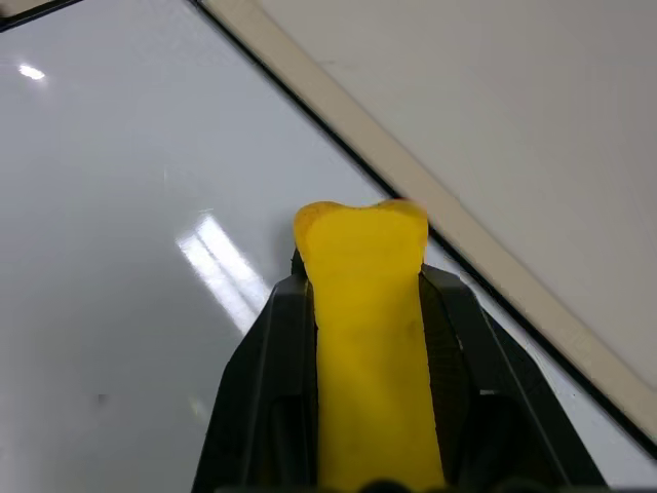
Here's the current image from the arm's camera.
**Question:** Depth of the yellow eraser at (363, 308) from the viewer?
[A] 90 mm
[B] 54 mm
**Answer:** A

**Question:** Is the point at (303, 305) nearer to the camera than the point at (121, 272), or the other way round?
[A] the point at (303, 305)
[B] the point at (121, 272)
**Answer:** A

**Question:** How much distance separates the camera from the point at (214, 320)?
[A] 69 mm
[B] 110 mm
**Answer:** B

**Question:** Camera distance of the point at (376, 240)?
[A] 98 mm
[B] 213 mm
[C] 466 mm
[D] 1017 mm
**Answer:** A

